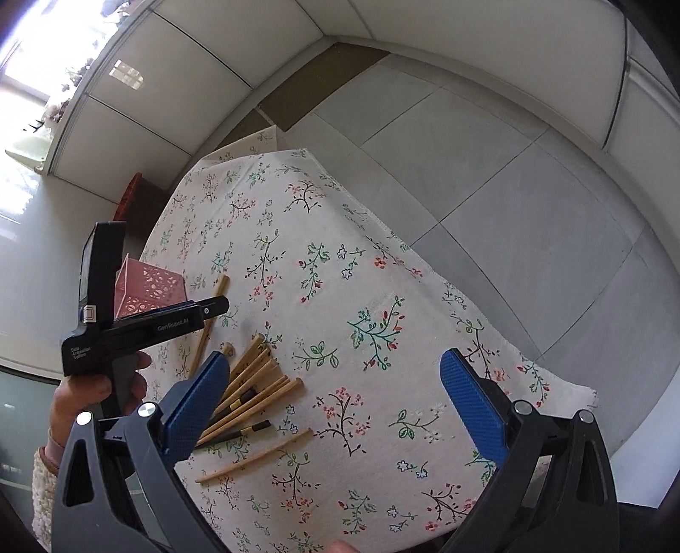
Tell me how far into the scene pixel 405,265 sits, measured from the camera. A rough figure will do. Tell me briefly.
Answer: Depth: 22 cm.
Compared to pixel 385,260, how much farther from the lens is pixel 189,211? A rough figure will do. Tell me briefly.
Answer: 19 cm farther.
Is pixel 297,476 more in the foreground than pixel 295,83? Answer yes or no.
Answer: Yes.
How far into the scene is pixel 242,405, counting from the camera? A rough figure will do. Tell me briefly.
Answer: Somewhere near 23 cm.
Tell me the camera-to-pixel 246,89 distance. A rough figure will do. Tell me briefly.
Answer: Close to 85 cm.
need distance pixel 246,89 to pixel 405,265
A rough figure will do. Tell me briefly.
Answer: My estimate is 112 cm.
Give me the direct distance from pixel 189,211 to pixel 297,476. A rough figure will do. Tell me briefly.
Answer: About 43 cm apart.
